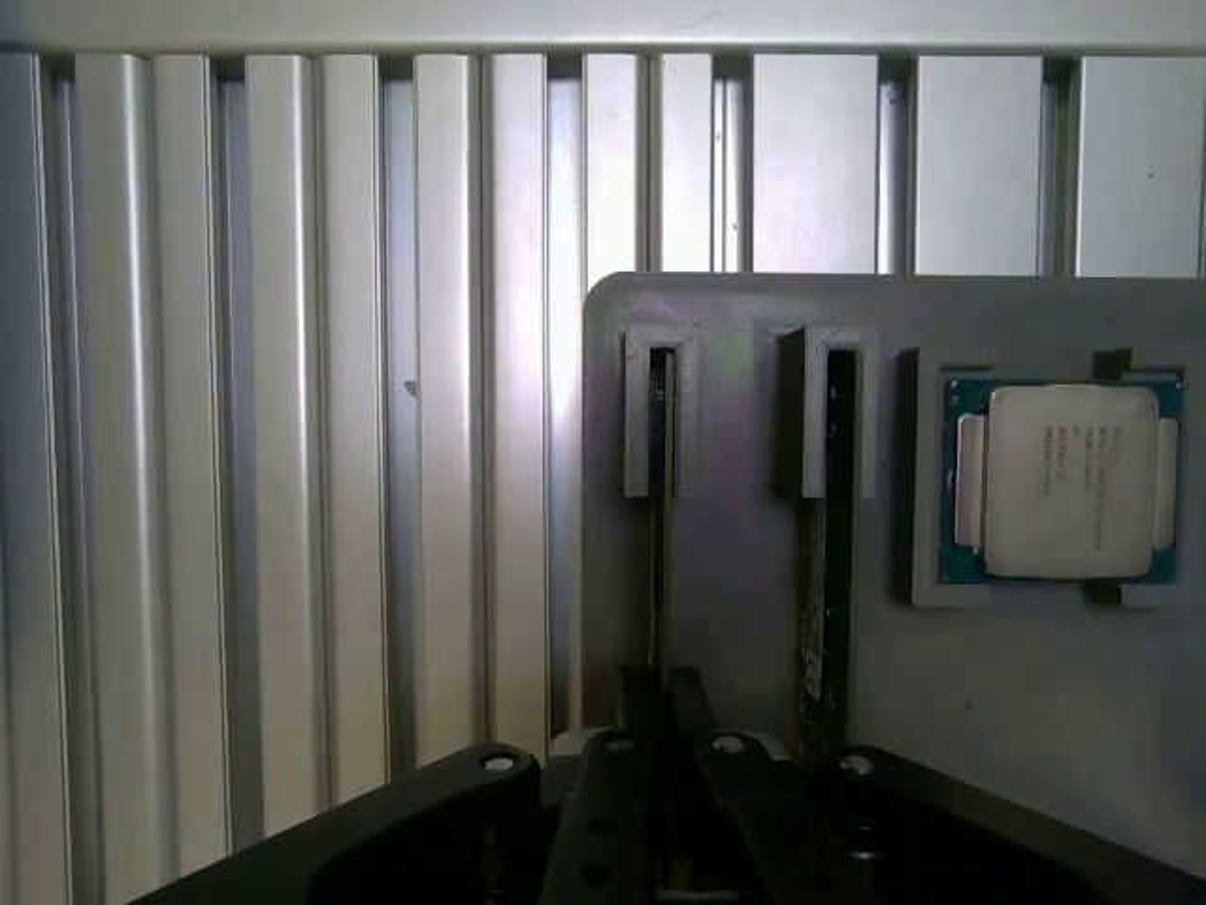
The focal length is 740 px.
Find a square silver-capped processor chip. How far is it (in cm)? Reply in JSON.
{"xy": [1075, 447], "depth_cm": 16.0}
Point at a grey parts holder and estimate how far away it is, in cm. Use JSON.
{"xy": [1052, 692], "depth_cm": 17.7}
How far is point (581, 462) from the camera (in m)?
0.181
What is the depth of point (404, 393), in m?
0.181
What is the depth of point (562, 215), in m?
0.179
